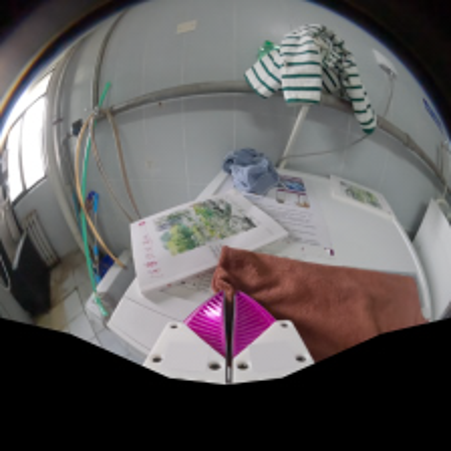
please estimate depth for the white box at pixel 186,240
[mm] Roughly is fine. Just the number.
260
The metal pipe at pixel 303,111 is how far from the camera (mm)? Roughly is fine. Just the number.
359
